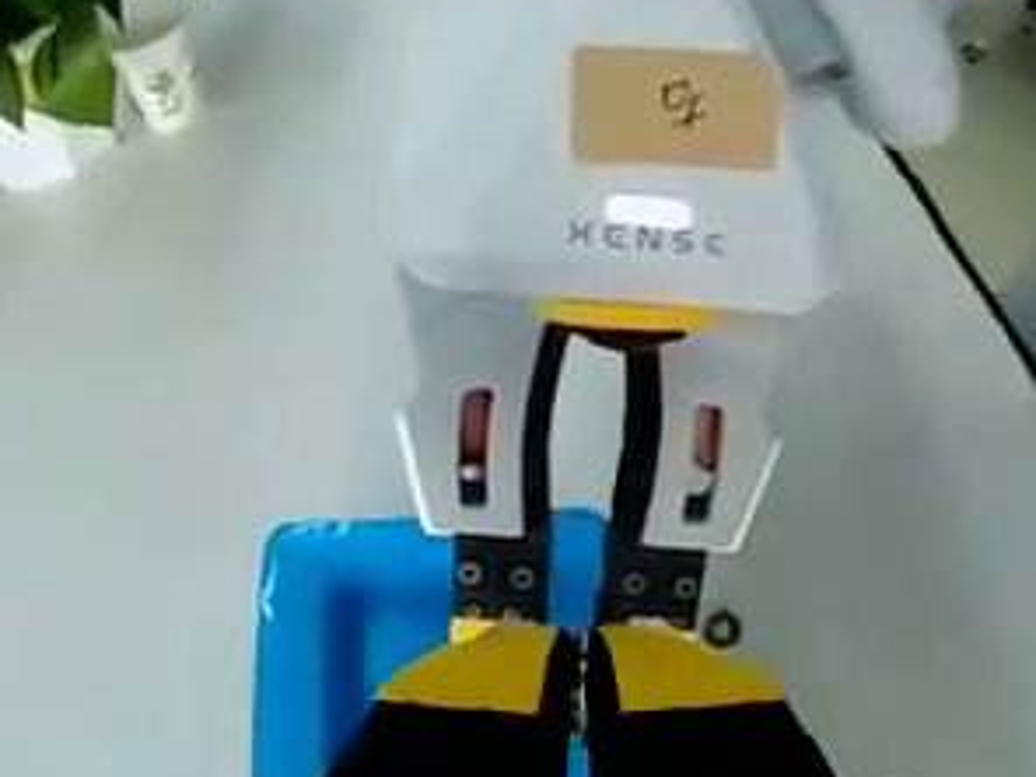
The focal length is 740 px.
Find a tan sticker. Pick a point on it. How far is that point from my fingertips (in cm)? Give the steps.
Where the fingertips would meet: pixel (592, 640), depth ≈ 11.6 cm
Tan sticker: pixel (673, 106), depth ≈ 8.6 cm
Ahead = object depth - fingertip depth = 8.6 - 11.6 = -3.0 cm
Right of the fingertips ≈ 0.9 cm
Down from the fingertips ≈ -8.1 cm
Distance = √(ahead² + right² + down²) = √((-3.0)² + 0.9² + (-8.1)²) = 8.7 cm
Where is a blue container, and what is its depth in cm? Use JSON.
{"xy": [355, 603], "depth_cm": 26.9}
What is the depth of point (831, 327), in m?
0.366
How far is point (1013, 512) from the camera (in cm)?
28.7
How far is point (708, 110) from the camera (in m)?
0.086
